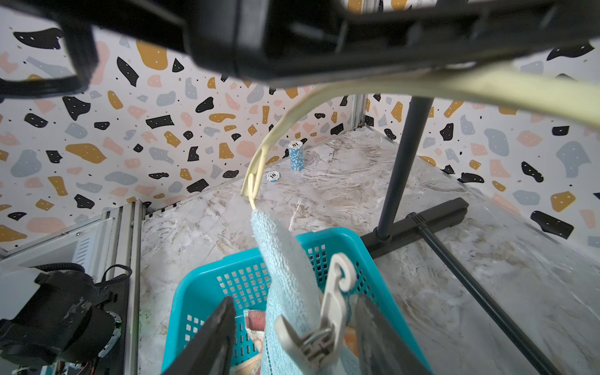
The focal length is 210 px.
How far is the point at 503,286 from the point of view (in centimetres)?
33.8

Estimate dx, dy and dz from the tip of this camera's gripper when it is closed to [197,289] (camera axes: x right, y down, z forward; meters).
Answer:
(-0.135, 0.083, 0.195)

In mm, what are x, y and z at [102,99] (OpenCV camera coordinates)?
(-391, -164, 425)

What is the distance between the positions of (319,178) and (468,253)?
33.1 cm

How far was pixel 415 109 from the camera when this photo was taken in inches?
9.09

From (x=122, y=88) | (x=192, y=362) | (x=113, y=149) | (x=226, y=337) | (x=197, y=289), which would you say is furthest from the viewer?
(x=113, y=149)

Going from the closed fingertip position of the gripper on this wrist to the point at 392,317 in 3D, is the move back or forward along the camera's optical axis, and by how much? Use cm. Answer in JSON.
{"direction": "forward", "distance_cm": 14.1}

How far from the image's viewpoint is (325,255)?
32.9 centimetres

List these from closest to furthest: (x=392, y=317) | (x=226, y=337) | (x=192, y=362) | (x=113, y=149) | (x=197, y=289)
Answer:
1. (x=192, y=362)
2. (x=226, y=337)
3. (x=392, y=317)
4. (x=197, y=289)
5. (x=113, y=149)

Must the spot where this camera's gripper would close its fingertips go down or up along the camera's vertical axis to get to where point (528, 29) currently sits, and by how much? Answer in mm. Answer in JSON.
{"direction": "up", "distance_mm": 81}

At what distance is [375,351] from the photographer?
7.3cm

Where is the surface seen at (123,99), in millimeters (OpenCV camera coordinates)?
(-361, -170, 439)

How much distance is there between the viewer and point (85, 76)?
0.08 m

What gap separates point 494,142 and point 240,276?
555 millimetres

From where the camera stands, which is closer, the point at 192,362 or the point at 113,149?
the point at 192,362

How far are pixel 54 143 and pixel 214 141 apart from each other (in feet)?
1.01

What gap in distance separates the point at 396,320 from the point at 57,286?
0.40 meters

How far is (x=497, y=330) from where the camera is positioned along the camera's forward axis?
11.75 inches

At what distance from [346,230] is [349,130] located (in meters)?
0.55

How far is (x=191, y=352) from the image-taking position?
64 mm

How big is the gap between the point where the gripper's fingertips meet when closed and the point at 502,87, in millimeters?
98

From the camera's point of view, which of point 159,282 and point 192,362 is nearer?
point 192,362

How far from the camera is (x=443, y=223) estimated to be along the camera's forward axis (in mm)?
405

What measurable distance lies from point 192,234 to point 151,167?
0.21m

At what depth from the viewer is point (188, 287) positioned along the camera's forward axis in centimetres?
28.0

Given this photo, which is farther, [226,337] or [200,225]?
[200,225]

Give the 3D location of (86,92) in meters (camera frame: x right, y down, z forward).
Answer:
(-0.409, -0.170, 0.409)
